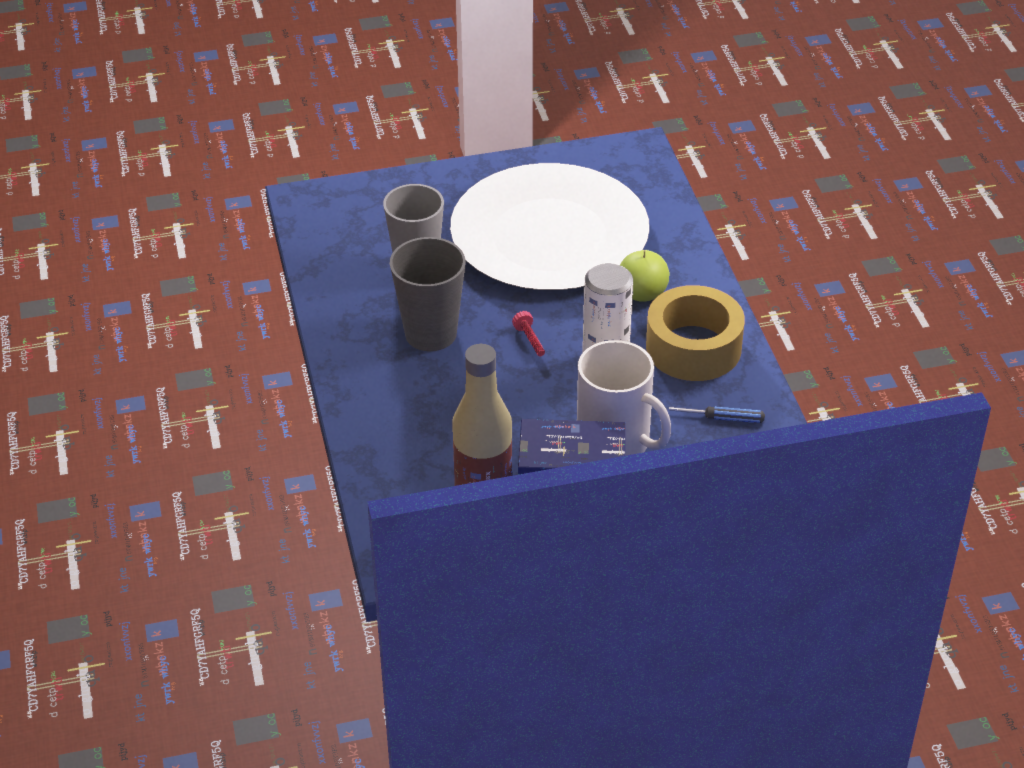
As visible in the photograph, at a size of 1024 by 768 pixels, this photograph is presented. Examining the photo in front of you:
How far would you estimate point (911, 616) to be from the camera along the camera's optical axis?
1.86 m

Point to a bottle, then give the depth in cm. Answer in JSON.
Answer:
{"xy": [481, 423], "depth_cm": 193.1}

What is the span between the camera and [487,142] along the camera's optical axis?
367.9 centimetres

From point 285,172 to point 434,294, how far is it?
157.7 cm

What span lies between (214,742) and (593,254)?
36.31 inches

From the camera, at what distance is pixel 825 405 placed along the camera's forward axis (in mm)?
3215

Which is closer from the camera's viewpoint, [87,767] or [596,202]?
[596,202]

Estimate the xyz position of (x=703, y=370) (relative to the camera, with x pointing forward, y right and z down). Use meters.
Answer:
(2.190, 0.216, -0.015)

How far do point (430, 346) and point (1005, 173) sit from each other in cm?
179.3

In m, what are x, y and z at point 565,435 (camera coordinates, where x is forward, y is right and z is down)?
(2.014, 0.055, 0.053)

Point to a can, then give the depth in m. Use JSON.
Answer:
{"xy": [607, 304], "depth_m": 2.121}

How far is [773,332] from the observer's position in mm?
3345

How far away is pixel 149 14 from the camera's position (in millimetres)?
4064

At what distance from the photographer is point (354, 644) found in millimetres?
2860

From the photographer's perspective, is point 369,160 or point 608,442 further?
point 369,160

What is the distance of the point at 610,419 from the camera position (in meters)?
2.06

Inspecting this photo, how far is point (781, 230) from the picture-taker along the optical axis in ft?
11.62

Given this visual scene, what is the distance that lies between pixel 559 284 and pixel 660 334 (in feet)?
0.55

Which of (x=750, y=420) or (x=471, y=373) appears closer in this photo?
(x=471, y=373)
